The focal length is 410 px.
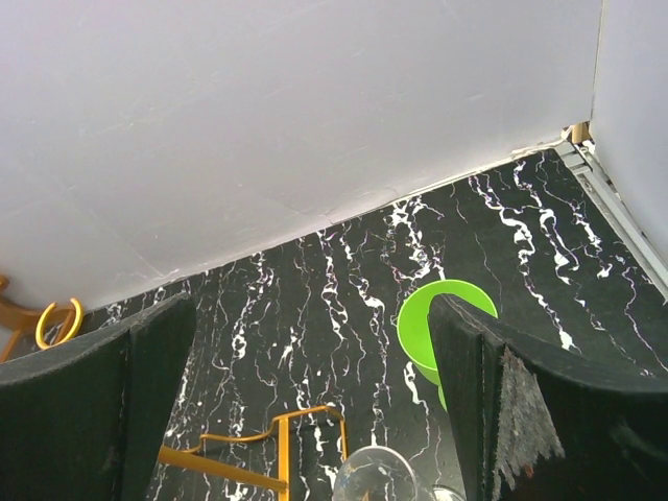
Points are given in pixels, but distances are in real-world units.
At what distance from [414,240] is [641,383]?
1.835 feet

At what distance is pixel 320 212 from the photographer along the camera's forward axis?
0.71 meters

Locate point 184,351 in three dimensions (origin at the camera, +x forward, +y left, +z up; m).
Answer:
(0.136, 0.050, -0.032)

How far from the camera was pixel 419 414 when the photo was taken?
0.46 m

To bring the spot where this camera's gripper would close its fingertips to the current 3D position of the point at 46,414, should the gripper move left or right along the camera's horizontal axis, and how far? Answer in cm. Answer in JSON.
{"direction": "left", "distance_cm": 4.1}

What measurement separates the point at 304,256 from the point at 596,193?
1.437ft

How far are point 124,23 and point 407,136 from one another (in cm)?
39.5

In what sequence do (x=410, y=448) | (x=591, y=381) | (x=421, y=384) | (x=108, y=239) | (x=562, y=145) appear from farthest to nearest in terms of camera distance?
(x=108, y=239) → (x=562, y=145) → (x=421, y=384) → (x=410, y=448) → (x=591, y=381)

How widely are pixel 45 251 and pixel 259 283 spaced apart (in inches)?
15.86

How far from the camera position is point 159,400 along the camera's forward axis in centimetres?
11.5

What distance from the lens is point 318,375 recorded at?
544 mm

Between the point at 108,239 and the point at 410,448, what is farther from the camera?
the point at 108,239

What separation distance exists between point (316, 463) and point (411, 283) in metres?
0.26

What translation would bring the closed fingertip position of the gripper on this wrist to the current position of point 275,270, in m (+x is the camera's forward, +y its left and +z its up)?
(0.543, 0.092, -0.011)

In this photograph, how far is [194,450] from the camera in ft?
1.78

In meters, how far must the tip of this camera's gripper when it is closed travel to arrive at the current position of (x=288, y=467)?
0.36

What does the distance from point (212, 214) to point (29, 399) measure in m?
0.66

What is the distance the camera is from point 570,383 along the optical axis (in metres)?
0.07

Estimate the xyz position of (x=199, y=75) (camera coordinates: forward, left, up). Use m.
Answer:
(0.531, 0.176, 0.233)

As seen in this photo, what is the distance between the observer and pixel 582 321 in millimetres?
454

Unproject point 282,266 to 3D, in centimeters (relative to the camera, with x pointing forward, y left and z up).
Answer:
(69.1, 8.8, -2.1)

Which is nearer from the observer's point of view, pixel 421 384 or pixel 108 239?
pixel 421 384

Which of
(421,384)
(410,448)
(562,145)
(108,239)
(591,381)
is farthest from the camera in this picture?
(108,239)

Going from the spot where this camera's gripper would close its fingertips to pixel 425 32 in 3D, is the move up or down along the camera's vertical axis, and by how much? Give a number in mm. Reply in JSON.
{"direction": "up", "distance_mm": 295}

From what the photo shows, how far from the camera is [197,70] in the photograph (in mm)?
525

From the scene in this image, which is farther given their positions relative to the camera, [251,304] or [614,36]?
[251,304]

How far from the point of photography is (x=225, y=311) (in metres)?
0.68
